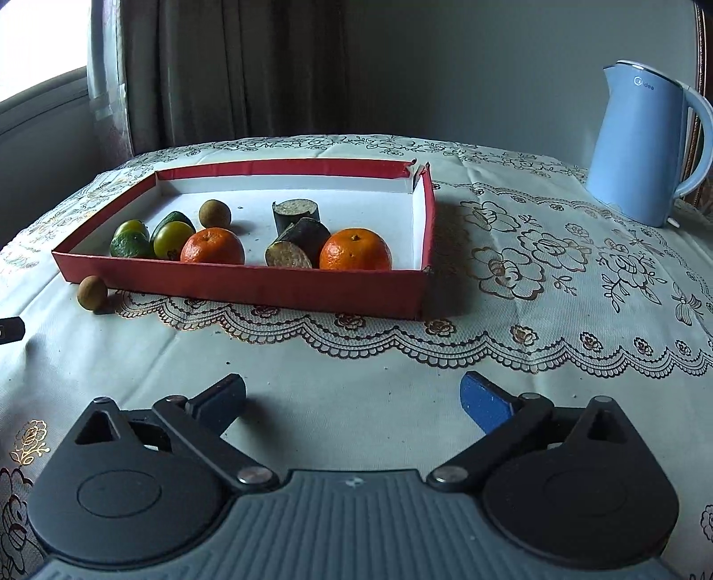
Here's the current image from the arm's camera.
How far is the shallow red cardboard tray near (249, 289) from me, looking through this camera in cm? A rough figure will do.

approximately 19 cm

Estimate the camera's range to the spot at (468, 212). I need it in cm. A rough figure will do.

approximately 30 cm

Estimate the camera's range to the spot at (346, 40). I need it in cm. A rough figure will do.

approximately 99 cm

